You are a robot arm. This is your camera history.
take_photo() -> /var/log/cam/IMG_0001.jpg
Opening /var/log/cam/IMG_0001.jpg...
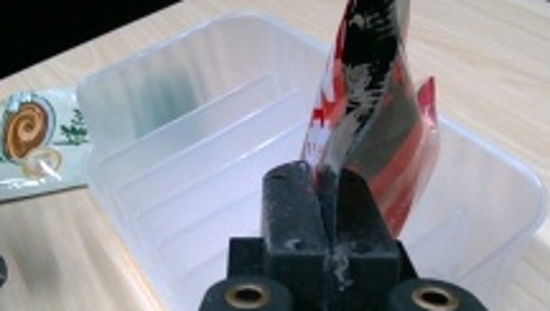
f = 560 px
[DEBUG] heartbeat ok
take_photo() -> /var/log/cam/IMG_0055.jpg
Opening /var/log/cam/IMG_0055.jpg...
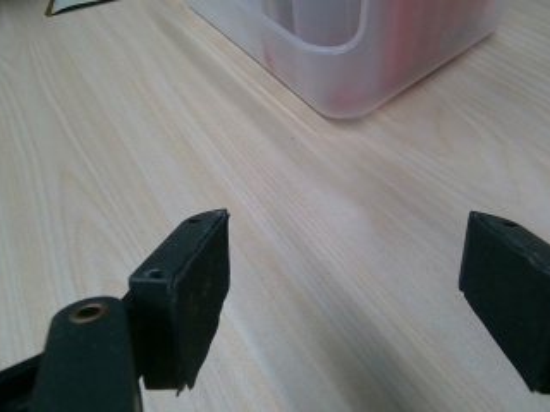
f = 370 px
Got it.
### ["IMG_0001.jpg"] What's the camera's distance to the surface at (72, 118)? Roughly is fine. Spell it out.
Forty-four centimetres.

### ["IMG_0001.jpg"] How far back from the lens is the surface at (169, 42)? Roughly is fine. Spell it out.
Thirty-five centimetres.

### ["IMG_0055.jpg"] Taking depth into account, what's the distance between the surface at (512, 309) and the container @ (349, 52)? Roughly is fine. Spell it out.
Eleven centimetres.

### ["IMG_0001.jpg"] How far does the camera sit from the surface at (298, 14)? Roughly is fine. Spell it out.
Fifty-four centimetres.

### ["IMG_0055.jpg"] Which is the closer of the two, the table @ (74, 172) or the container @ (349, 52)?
The container.

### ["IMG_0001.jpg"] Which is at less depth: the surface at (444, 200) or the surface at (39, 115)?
The surface at (444, 200).

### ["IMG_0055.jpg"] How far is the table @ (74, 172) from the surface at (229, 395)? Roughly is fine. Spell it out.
Fifteen centimetres.

